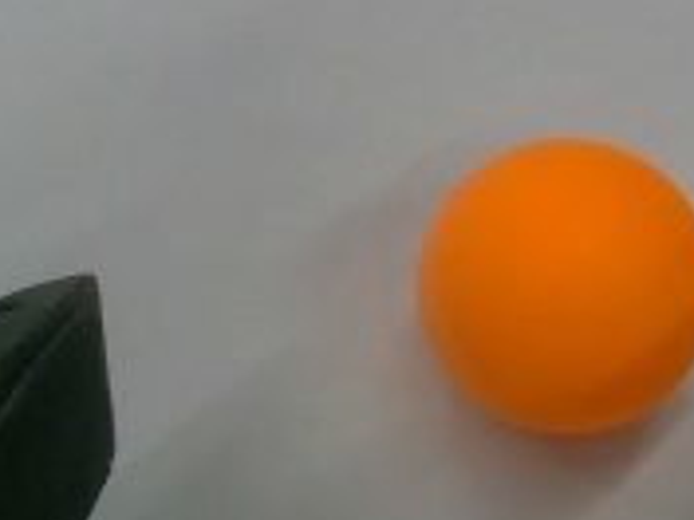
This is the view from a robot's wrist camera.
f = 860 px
farther from camera: pixel (x=309, y=135) or pixel (x=498, y=447)?
Options: pixel (x=498, y=447) | pixel (x=309, y=135)
pixel (x=309, y=135)
What's the distance between pixel (x=692, y=427) and pixel (x=297, y=360)?
Options: 61 millimetres | 19 millimetres | 41 millimetres | 28 millimetres
61 millimetres
Checking: how far is pixel (x=518, y=167) from my camera right now?
Options: 33 millimetres | 199 millimetres | 60 millimetres | 109 millimetres
109 millimetres
